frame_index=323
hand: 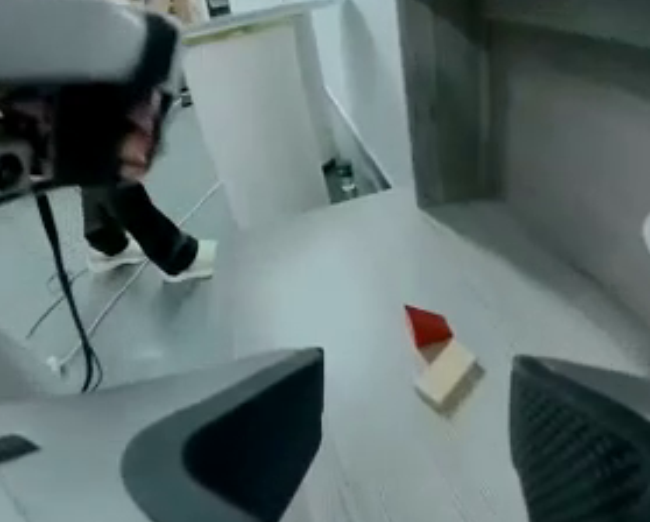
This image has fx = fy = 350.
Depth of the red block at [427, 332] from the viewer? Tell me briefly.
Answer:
About 35.2 centimetres from the camera.
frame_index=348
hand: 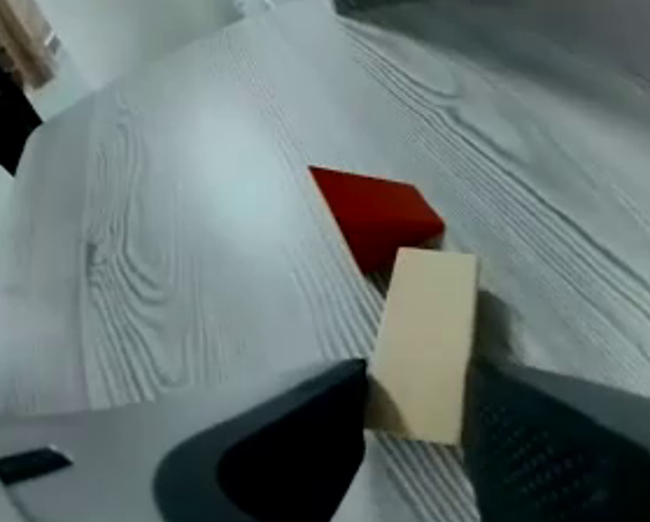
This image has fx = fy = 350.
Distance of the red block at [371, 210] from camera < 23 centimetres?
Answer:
yes
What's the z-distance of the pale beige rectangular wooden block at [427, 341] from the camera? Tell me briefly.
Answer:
That's 10.9 centimetres.
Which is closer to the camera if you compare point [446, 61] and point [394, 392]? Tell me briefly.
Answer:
Pretty sure it's point [394, 392].
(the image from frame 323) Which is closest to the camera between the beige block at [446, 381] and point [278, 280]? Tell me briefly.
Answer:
The beige block at [446, 381] is closest.
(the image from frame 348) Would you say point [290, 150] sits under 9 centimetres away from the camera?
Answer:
no
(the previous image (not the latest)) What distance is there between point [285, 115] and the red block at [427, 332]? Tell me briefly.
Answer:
68.5 centimetres
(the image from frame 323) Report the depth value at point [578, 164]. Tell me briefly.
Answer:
Roughly 29.5 centimetres.
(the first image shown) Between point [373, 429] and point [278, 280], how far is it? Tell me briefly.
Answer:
Estimated: 23.6 centimetres.
